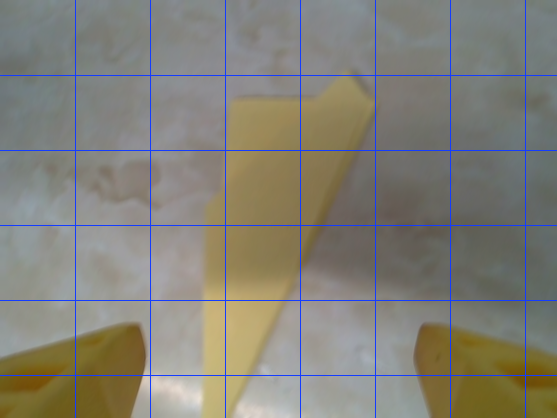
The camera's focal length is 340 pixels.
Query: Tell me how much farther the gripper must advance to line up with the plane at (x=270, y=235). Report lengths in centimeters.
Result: 9.0 cm
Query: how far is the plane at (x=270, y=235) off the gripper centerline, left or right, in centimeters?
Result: 0.5 cm to the left
